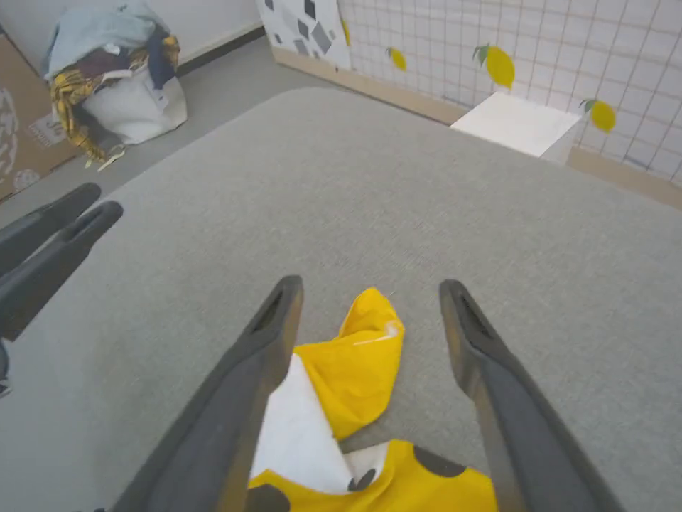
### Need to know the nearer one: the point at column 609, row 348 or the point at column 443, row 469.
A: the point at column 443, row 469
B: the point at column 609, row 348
A

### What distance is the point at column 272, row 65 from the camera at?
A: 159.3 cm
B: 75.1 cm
A

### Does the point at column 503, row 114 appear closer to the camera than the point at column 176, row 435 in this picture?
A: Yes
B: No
B

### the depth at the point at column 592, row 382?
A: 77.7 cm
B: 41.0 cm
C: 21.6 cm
C

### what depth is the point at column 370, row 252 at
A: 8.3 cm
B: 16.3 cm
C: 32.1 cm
C

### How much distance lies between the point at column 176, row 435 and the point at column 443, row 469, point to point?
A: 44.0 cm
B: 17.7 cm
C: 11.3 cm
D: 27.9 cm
B

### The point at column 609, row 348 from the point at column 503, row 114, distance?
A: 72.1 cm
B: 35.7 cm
A

